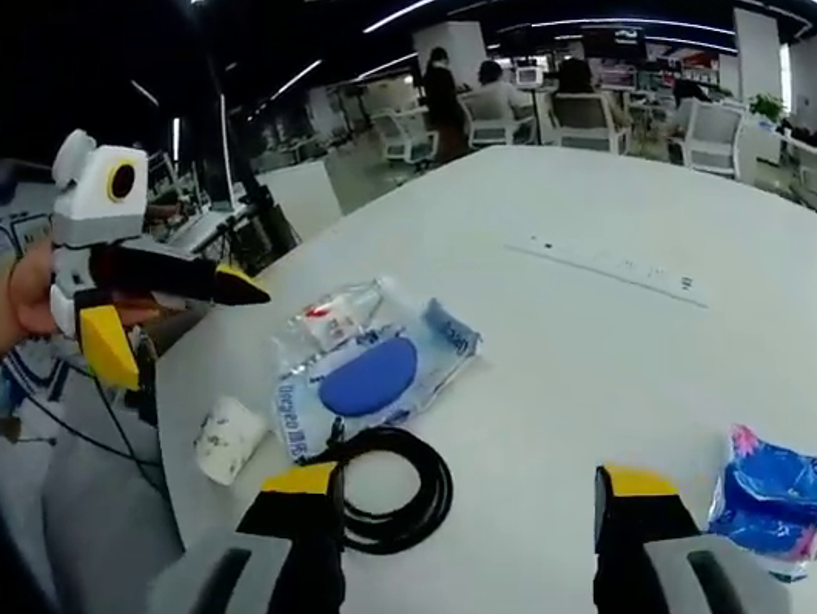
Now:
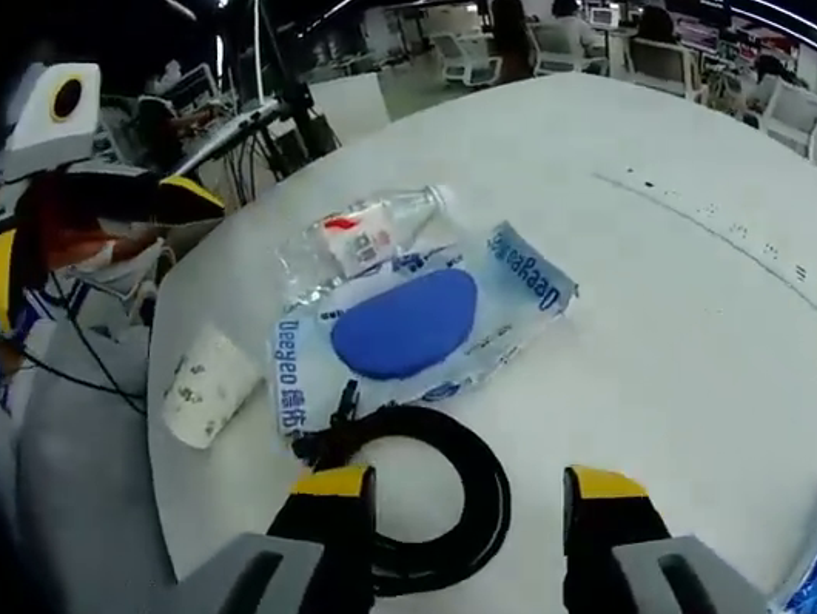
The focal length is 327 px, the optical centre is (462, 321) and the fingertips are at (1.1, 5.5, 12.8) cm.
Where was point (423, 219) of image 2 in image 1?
[375, 304]
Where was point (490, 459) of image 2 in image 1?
[435, 455]
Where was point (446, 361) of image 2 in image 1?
[399, 398]
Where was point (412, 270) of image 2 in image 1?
[371, 342]
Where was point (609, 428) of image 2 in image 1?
[513, 425]
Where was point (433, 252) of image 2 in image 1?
[385, 327]
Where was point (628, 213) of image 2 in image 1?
[529, 274]
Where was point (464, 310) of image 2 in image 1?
[409, 364]
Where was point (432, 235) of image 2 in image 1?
[383, 315]
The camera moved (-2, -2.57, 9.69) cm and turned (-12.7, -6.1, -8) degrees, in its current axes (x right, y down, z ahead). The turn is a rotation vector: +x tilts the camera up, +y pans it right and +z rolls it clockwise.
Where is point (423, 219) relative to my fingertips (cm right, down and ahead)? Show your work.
Match in image 1: (375, 304)
Lens distortion: small
With the camera's turn undone = (375, 304) rotated by (12.7, 6.1, 8) degrees = (417, 221)
Disparity in x = 417 - 423 = -6 px, too small to triangulate
Estimated depth: about 26.5 cm
Right of the camera: about -3.3 cm
Down from the camera: about -8.6 cm
From the fingertips = (right, down, depth) - fingertips = (-3.3, -8.6, 26.5) - (1.1, 5.5, 12.8) = (-4.4, -14.1, 13.7) cm
Between the fingers? no
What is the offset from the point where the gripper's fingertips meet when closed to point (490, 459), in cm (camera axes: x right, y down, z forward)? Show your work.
Match in image 1: (435, 455)
Lens distortion: small
With the camera's turn undone = (435, 455) rotated by (12.7, 6.1, 8) degrees = (458, 374)
Disparity in y = 374 - 459 = -85 px
Pixels from centre = 374 - 321 = 53 px
Depth = (focal length * move down - pixels from centre * move ahead) / disparity = (327 * (-2.57) - 53 * 9.69) / (-85) = (-840.39 - 513.57) / (-85) = -1353.96 / (-85) = 15.9 cm
Right of the camera: about 1.5 cm
Down from the camera: about 7.2 cm
From the fingertips = (right, down, depth) - fingertips = (1.5, 7.2, 15.9) - (1.1, 5.5, 12.8) = (0.4, 1.7, 3.1) cm
Between the fingers? no
